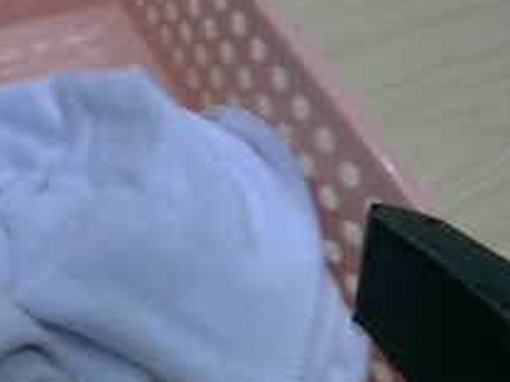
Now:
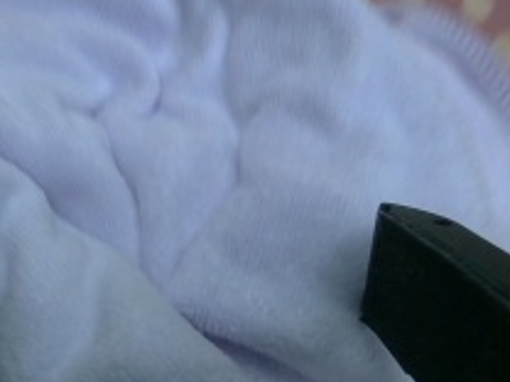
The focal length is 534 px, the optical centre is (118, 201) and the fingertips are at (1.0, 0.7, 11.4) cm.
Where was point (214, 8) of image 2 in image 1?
[84, 115]
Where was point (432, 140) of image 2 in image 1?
[210, 191]
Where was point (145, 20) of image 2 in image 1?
[41, 127]
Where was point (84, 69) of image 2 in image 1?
out of view
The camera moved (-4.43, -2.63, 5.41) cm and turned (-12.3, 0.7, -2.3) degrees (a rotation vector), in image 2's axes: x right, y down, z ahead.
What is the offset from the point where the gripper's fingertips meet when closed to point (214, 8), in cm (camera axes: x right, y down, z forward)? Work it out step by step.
Match in image 1: (84, 115)
Lens distortion: small
With the camera's turn undone = (84, 115) rotated by (12.3, -0.7, 2.3) degrees = (81, -10)
Shift in x = 81 - 214 = -133 px
Pixels from centre = 81 - 118 = -37 px
Depth = (focal length * move right - pixels from centre * move ahead) / shift = (534 * (-4.43) - (-37) * 5.41) / (-133) = (-2365.62 - (-200.17)) / (-133) = -2165.45 / (-133) = 16.3 cm
Right of the camera = (x - centre x) * depth / focal length = (214 - 118) * 16.3 / 534 = 2.9 cm
Down from the camera = (y - centre y) * depth / focal length = (8 - 201) * 16.3 / 534 = -5.9 cm
From the fingertips = (right, down, depth) - fingertips = (2.9, -5.9, 16.3) - (1.0, 0.7, 11.4) = (1.9, -6.6, 4.9) cm
If I closed now, would that point be between the fingertips? no
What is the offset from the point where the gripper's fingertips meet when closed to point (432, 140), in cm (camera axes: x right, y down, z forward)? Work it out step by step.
Match in image 1: (210, 191)
Lens distortion: small
With the camera's turn undone = (210, 191) rotated by (12.3, -0.7, 2.3) degrees = (208, 78)
Shift in x = 208 - 432 = -224 px
Pixels from centre = 208 - 118 = 90 px
Depth = (focal length * move right - pixels from centre * move ahead) / shift = (534 * (-4.43) - 90 * 5.41) / (-224) = (-2365.62 - 486.9) / (-224) = -2852.52 / (-224) = 12.7 cm
Right of the camera = (x - centre x) * depth / focal length = (432 - 118) * 12.7 / 534 = 7.5 cm
Down from the camera = (y - centre y) * depth / focal length = (140 - 201) * 12.7 / 534 = -1.5 cm
From the fingertips = (right, down, depth) - fingertips = (7.5, -1.5, 12.7) - (1.0, 0.7, 11.4) = (6.5, -2.2, 1.3) cm
If I closed now, would that point be between the fingertips? no
